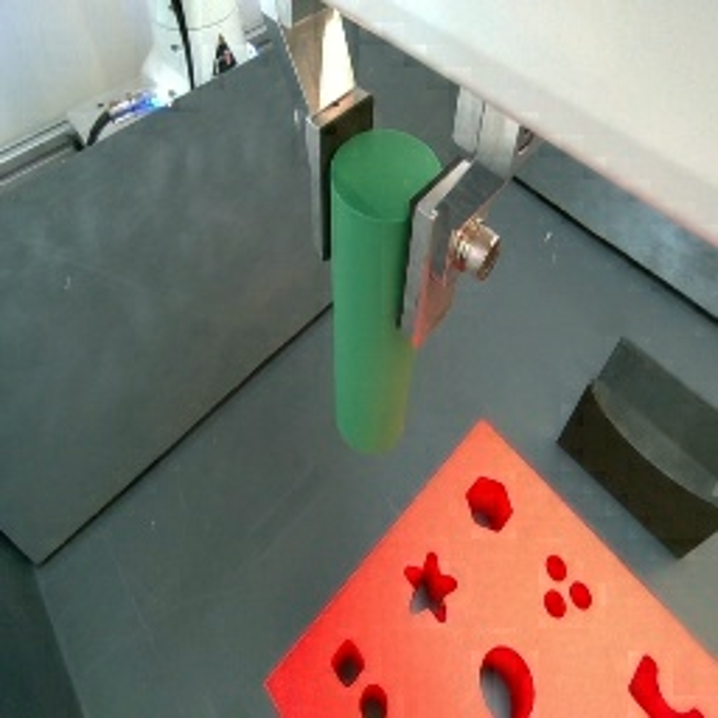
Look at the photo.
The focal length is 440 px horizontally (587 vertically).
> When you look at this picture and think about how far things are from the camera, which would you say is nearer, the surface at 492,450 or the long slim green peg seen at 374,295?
long slim green peg seen at 374,295
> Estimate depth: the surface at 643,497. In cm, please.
36.6
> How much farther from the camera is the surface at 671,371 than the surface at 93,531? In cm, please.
7.9
